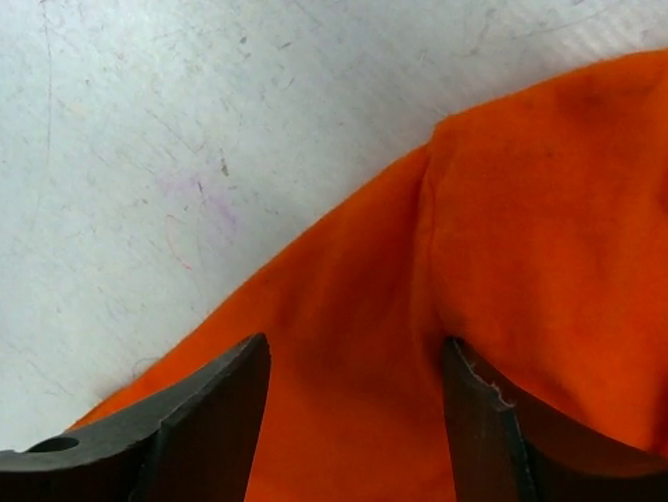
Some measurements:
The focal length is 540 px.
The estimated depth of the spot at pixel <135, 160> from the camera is 0.16 metres.
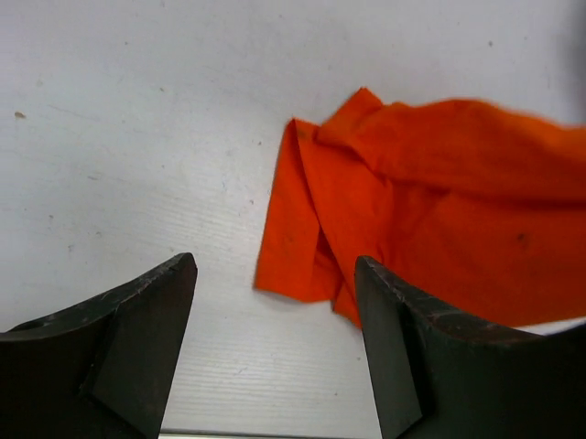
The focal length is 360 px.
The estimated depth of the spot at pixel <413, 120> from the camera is 0.36 metres.
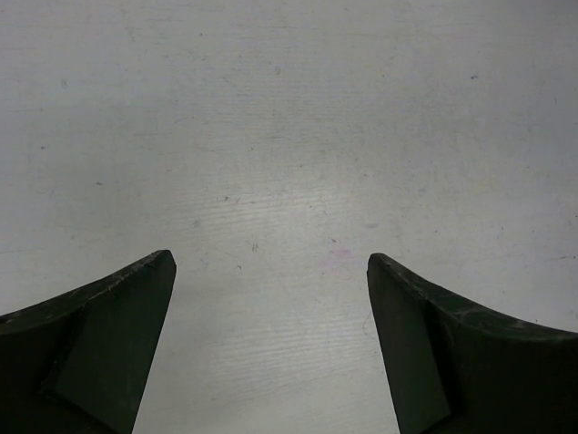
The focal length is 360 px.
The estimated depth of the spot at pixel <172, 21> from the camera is 0.29 metres.
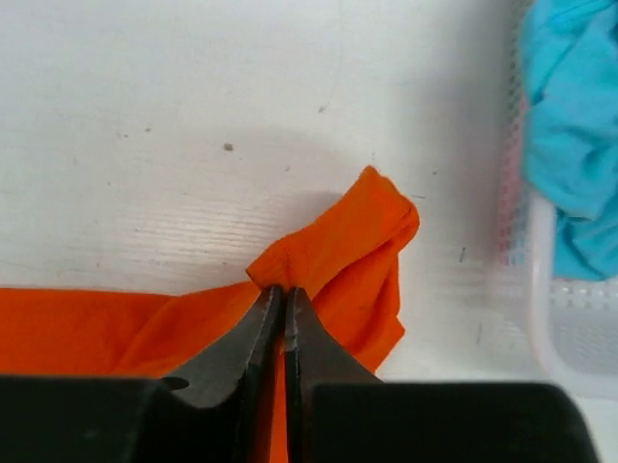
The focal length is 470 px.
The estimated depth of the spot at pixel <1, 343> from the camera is 0.29 metres.
